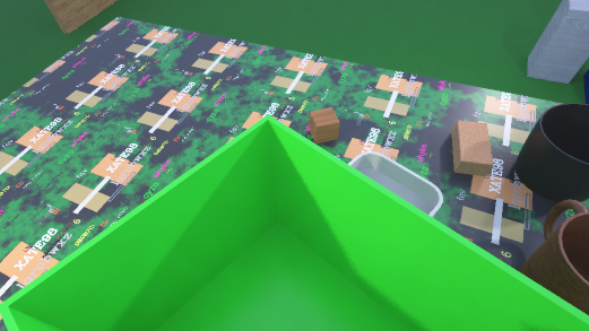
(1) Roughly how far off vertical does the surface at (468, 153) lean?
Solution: 90°.
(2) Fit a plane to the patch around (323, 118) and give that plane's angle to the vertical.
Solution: 90°.
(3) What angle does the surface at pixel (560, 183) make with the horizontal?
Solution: 83°.
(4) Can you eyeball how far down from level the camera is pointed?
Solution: 49°.
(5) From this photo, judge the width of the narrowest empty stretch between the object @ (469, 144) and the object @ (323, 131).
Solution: 17 cm.
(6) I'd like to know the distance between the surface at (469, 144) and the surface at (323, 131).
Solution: 21 cm.
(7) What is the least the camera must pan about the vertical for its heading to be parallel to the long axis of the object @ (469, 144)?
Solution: 13°.
